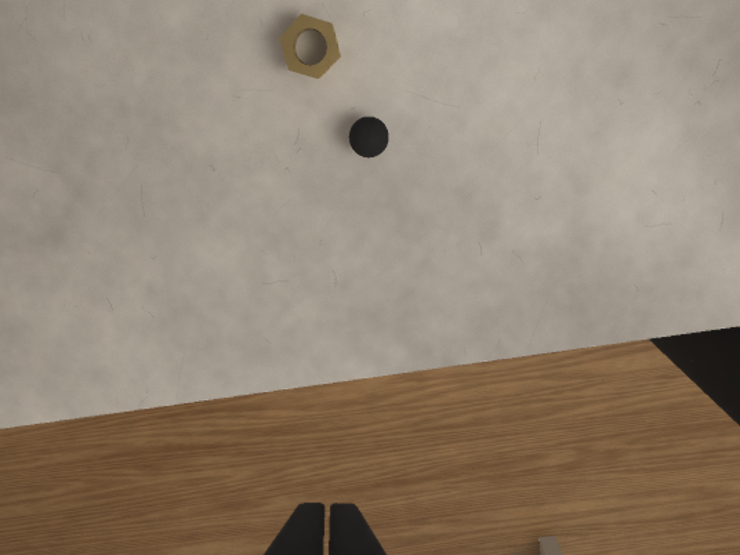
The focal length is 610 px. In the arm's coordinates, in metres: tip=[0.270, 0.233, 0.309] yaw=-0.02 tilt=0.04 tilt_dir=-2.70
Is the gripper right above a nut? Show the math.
Nut: pixel (291, 40)
Spot straight below the gripper: (353, 214)
Gap right in the image ≈ -0.039 m
Gap up in the image ≈ 0.106 m
Image right, in the arm's axes = (cos(yaw), sin(yaw)) = (cos(-0.02), sin(-0.02)) = (1.000, -0.020)
Image up, in the arm's axes = (-sin(yaw), cos(yaw)) = (0.020, 1.000)
Move = gap right × image right + gap up × image up = -0.039 × (1.000, -0.020) + 0.106 × (0.020, 1.000) = (-0.037, 0.107) m
New position = tip + move = (0.270, 0.233) + (-0.037, 0.107) = (0.233, 0.340) m
Length of the move = √((-0.037)² + 0.107²) = 0.113 m
Lined up (within 0.02 m)? 0.113 ≥ 0.02, so no
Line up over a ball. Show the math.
Ball: pixel (369, 137)
Spot straight below the gripper: (353, 214)
Gap right in the image ≈ 0.008 m
Gap up in the image ≈ 0.053 m
Image right, in the arm's axes = (cos(yaw), sin(yaw)) = (cos(-0.02), sin(-0.02)) = (1.000, -0.020)
Image up, in the arm's axes = (-sin(yaw), cos(yaw)) = (0.020, 1.000)
Move = gap right × image right + gap up × image up = 0.008 × (1.000, -0.020) + 0.053 × (0.020, 1.000) = (0.009, 0.053) m
New position = tip + move = (0.270, 0.233) + (0.009, 0.053) = (0.279, 0.286) m
Length of the move = √(0.009² + 0.053²) = 0.054 m
Lined up before the move (within 0.02 m)? 0.054 ≥ 0.02, so no
